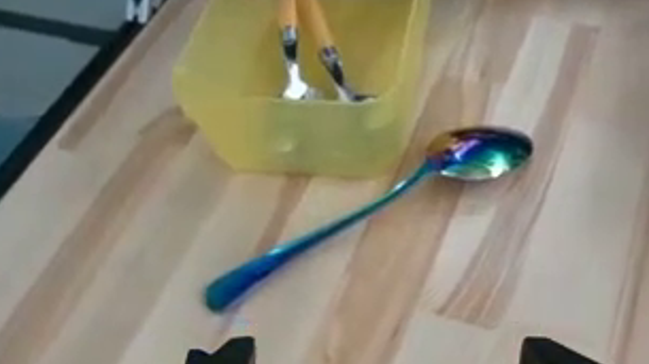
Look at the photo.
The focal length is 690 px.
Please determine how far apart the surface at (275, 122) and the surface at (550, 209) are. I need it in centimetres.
Straight line: 15.6 centimeters.

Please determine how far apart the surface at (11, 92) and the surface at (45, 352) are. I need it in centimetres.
Straight line: 172.1 centimeters.

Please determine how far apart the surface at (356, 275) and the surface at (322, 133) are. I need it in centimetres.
Straight line: 8.0 centimeters.

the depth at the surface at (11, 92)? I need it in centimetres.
Roughly 190.6 centimeters from the viewpoint.

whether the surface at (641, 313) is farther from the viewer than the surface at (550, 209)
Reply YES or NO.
NO

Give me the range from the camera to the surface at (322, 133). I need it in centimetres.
Around 38.3 centimeters.

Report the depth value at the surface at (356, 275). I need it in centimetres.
Close to 36.3 centimeters.

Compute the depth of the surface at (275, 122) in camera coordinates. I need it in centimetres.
The depth is 38.4 centimeters.

